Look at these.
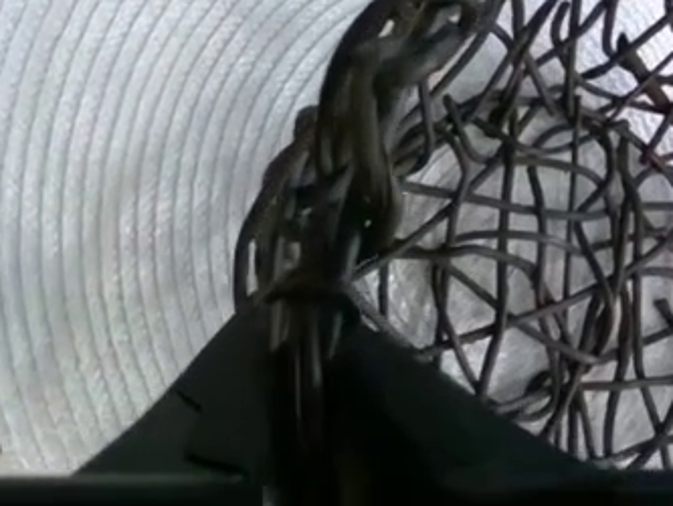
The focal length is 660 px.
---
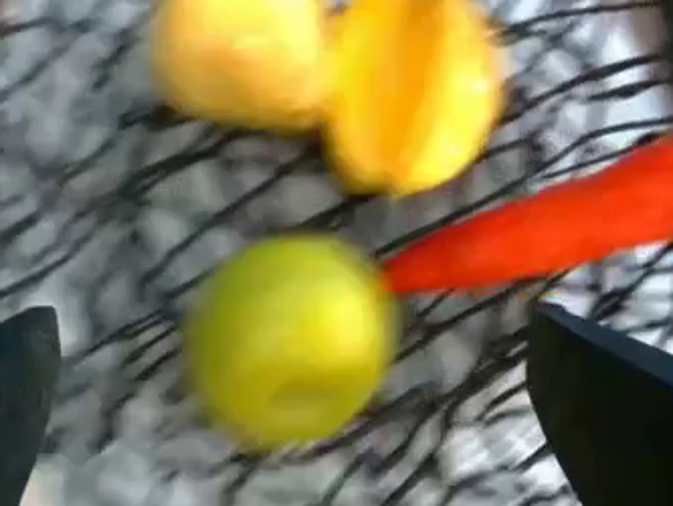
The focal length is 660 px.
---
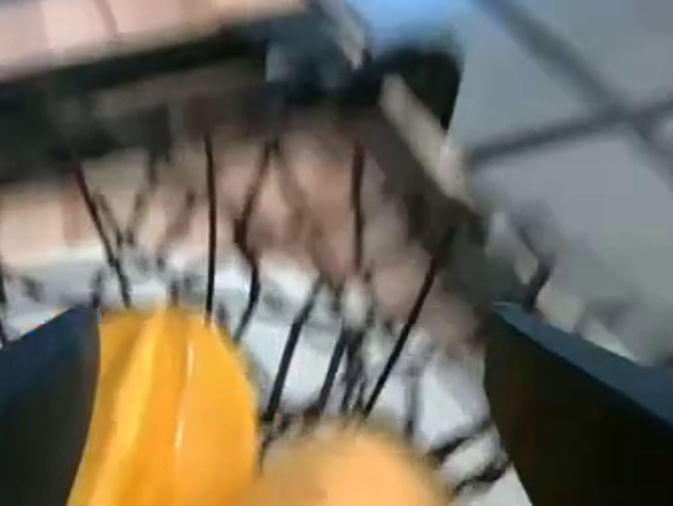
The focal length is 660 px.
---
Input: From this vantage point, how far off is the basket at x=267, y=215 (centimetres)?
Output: 31 centimeters
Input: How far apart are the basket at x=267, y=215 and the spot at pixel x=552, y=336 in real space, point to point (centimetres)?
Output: 23 centimeters
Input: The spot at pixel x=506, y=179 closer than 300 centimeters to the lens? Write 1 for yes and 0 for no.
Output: 1
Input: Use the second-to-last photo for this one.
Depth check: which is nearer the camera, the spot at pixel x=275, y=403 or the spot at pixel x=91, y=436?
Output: the spot at pixel x=275, y=403
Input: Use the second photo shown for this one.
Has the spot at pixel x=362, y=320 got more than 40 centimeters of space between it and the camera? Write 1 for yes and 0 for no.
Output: 0
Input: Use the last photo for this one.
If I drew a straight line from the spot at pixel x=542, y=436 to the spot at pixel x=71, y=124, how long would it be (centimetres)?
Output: 29 centimeters
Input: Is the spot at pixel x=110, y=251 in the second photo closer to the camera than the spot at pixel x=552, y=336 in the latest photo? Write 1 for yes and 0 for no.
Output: 0
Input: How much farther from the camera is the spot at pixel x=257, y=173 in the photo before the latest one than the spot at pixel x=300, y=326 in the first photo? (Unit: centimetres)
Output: 20 centimeters
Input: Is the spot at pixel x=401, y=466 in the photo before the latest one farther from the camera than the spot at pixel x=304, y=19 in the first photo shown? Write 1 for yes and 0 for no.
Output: 1
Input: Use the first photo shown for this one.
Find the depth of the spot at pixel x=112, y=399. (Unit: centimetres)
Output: 17 centimeters
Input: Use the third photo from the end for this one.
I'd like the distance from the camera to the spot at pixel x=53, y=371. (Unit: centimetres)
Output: 17 centimeters
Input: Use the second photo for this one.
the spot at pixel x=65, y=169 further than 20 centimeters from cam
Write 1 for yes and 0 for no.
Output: 1
